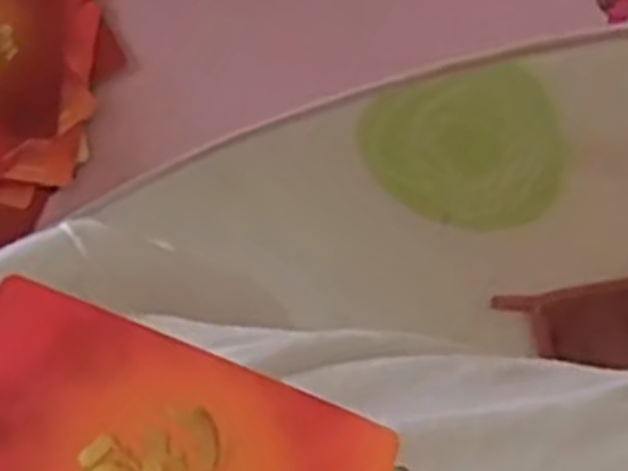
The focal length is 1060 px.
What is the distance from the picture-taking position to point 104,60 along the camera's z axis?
461 mm

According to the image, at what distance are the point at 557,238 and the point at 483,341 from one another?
9.4 centimetres

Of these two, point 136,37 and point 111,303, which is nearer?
point 111,303

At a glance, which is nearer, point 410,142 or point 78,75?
point 78,75

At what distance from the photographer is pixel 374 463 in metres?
0.21

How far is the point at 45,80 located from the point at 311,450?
28.2 centimetres

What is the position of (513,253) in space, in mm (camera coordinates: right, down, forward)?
(133, 12, 722)

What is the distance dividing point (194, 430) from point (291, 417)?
0.76 inches

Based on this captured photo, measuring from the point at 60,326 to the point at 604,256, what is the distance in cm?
59.2

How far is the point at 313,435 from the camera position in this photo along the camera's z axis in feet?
0.68

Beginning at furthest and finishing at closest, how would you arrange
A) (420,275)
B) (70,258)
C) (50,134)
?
(420,275) > (50,134) > (70,258)

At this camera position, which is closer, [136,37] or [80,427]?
[80,427]

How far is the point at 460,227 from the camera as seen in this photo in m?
0.71

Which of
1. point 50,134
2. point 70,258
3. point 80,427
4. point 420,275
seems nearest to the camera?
point 80,427

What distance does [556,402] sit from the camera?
31.6cm

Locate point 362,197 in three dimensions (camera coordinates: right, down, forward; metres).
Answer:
(0.031, -0.024, 0.690)

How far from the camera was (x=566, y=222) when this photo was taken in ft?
2.43

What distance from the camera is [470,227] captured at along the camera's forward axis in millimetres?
715

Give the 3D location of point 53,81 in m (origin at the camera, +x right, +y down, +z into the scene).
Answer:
(-0.110, -0.065, 0.444)

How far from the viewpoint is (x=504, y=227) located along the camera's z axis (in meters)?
0.72

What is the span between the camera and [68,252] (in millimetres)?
321

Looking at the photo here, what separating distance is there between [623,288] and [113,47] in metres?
0.38

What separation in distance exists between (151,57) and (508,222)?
13.18 inches
